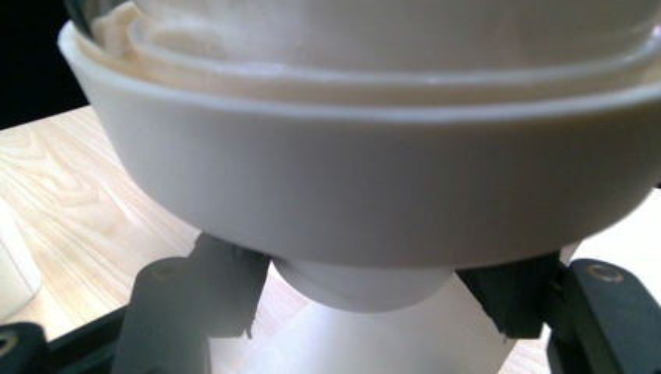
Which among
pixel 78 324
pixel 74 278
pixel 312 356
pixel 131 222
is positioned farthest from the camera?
pixel 131 222

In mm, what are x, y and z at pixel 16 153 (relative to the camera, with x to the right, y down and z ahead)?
(-350, -39, 376)

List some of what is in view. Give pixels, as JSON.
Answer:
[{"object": "lowest cup", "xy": [362, 284]}]

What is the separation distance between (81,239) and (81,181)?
0.312ft

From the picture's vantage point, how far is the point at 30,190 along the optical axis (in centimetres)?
32.1

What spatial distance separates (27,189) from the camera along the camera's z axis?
1.057 ft

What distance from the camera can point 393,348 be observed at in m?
0.186

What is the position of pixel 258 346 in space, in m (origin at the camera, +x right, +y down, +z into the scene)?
(-0.042, 0.094, 0.199)

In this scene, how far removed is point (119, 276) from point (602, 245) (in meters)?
0.377

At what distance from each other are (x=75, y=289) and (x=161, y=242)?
6.2 centimetres

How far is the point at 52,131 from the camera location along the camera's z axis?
0.423m

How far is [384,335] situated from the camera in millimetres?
191

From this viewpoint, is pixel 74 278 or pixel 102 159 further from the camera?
pixel 102 159

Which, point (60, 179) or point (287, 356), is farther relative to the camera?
point (60, 179)

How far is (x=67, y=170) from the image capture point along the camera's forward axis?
35.2 centimetres

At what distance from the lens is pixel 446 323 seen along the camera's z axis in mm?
197

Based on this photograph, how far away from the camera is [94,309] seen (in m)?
0.218

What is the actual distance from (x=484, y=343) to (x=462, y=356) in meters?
0.018
